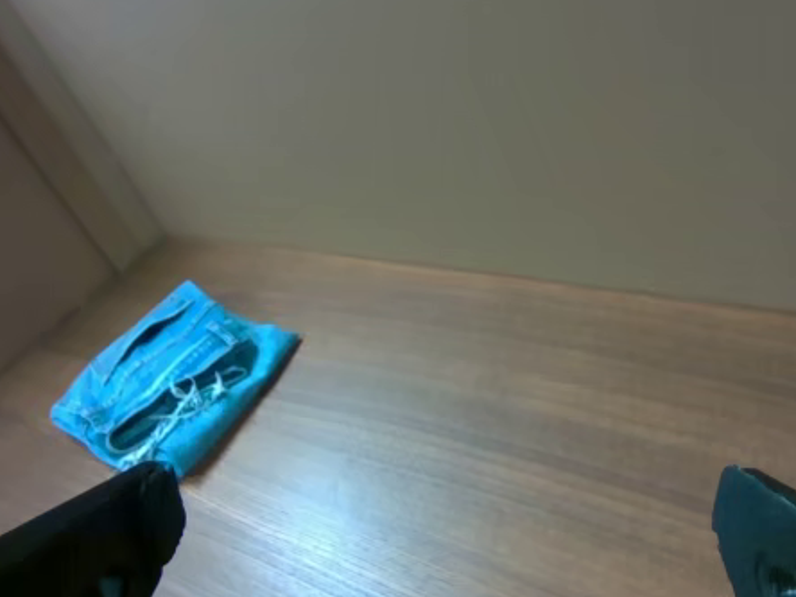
What's the jeans at (x=160, y=395)'s width?
Answer:
Best guess: 204 mm.
distance from camera to the jeans at (x=160, y=395)?
Answer:
Maybe 625 mm.
